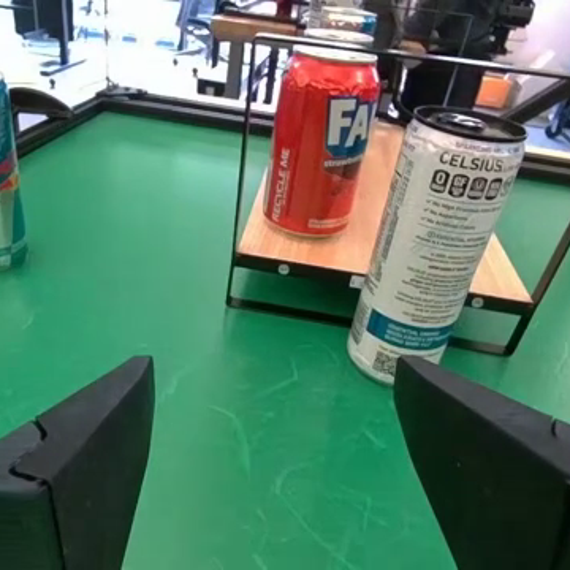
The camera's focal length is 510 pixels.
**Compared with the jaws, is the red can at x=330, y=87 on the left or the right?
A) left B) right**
B

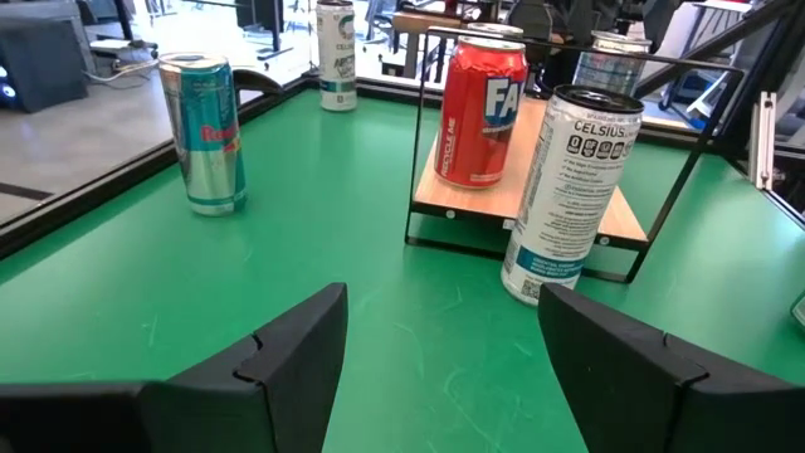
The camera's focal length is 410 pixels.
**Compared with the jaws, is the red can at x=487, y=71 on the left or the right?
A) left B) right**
B

